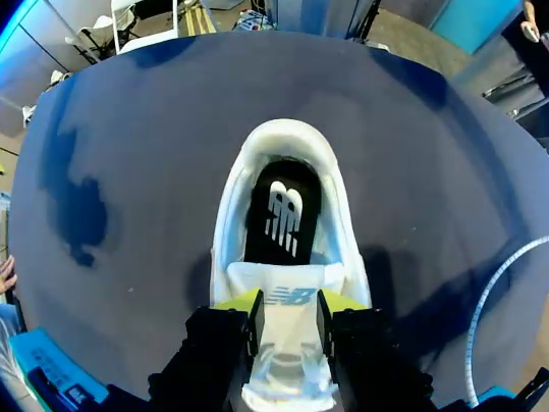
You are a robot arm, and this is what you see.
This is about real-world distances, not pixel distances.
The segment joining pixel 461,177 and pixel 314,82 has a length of 25 centimetres.
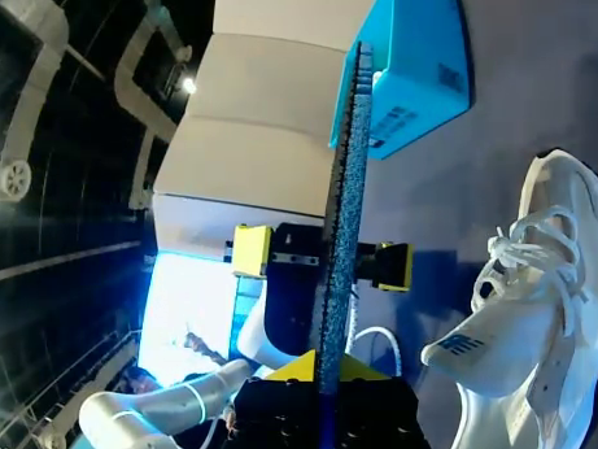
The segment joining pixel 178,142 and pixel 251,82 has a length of 71 centimetres.
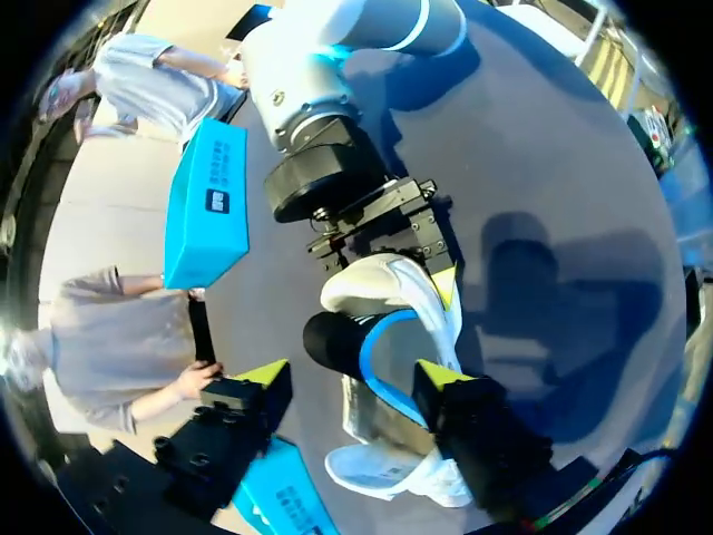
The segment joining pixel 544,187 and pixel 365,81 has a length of 30 centimetres.
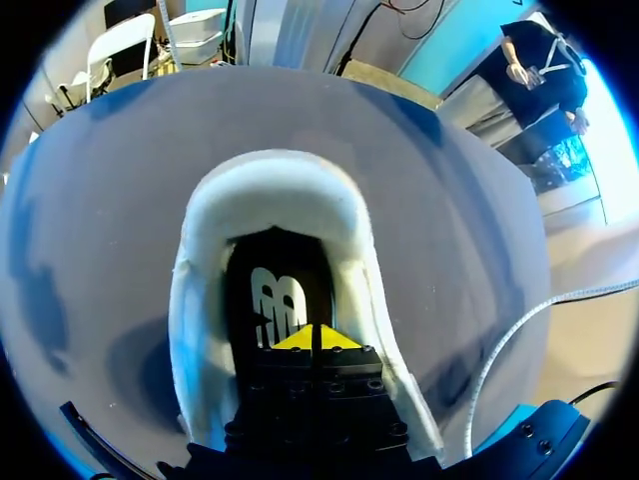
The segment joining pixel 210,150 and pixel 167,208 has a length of 6 centimetres.
